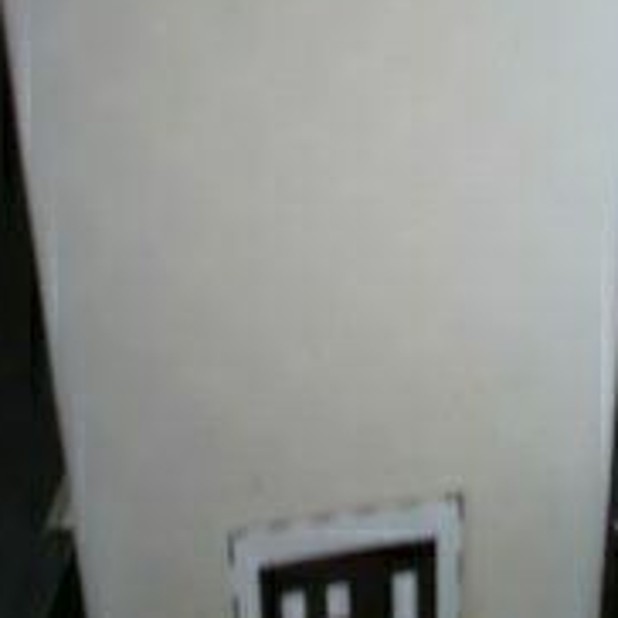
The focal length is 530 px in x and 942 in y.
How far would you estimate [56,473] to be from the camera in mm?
234

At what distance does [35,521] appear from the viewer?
23.7cm

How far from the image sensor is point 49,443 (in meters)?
0.231

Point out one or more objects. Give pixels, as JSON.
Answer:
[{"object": "cabinet", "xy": [331, 212]}]

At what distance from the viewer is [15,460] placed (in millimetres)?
231

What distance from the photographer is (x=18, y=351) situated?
224mm

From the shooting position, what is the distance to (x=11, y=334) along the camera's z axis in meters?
0.222

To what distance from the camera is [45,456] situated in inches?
9.15
